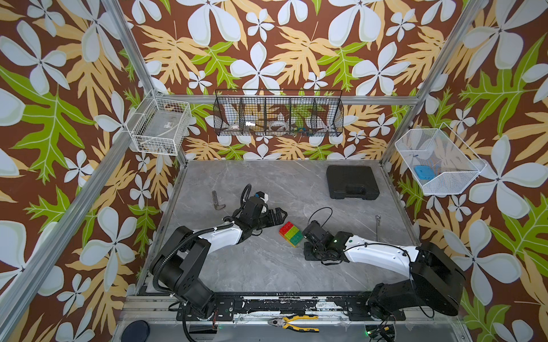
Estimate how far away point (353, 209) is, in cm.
103.3
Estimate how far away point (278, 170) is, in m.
1.192
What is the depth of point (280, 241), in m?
0.926
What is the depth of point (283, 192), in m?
1.097
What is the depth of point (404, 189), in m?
1.091
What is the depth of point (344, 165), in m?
1.241
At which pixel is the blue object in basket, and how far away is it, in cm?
(424, 172), 81.8 cm
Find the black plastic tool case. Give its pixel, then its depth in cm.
(362, 183), 104.8 cm
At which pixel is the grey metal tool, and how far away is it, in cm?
(217, 207), 102.6 cm
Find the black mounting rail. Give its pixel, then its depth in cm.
(344, 305), 77.0 cm
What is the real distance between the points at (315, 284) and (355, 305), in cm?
15.3
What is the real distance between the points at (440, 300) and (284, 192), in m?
0.750
